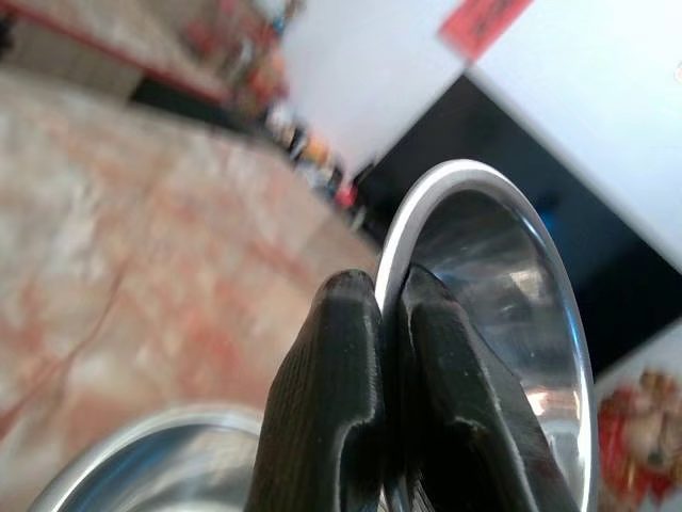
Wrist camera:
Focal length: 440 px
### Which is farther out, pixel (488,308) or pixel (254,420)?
Looks like pixel (254,420).

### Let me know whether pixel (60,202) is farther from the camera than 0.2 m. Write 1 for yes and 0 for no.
1

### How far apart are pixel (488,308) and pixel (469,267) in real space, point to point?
Approximately 0.020 m.

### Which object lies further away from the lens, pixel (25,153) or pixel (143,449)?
Pixel (25,153), it's more distant.

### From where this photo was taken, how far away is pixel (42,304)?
Pixel (42,304) sits about 0.246 m away.

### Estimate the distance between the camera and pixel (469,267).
The depth is 0.159 m.

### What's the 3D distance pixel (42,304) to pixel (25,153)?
I'd say 0.156 m.

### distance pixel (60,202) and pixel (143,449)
I get 0.227 m.

